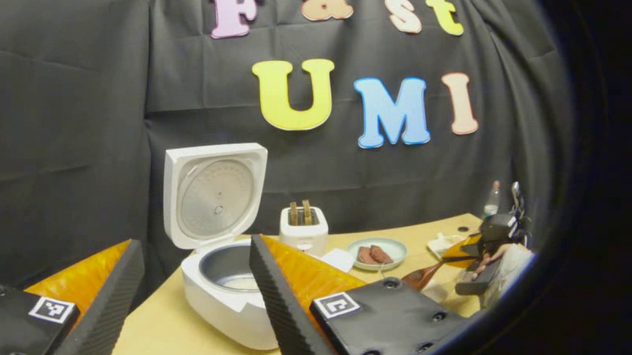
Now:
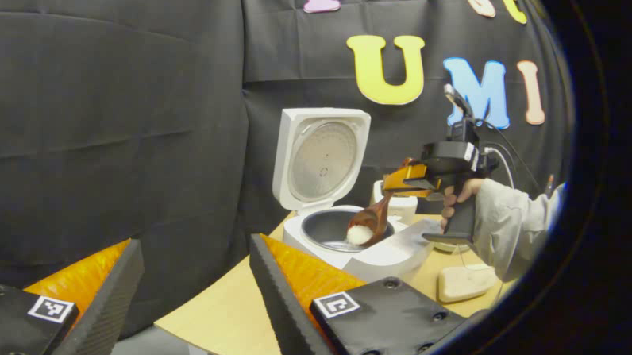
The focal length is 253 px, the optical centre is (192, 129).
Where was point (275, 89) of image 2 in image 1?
[178, 119]
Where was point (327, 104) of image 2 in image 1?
[230, 132]
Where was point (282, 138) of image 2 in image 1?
[167, 181]
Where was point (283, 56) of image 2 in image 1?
[187, 85]
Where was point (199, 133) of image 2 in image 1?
[97, 166]
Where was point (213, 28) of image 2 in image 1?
[114, 56]
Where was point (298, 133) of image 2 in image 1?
[184, 175]
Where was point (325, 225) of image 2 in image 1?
[224, 263]
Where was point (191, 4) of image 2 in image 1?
[94, 30]
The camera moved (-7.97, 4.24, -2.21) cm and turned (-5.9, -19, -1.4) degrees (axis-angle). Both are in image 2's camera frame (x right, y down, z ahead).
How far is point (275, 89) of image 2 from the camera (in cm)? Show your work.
In image 1: (178, 119)
Lens distortion: too large to triangulate
Depth ≈ 114.9 cm
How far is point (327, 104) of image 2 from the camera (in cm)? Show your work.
In image 1: (230, 132)
Lens distortion: too large to triangulate
Depth ≈ 97.6 cm
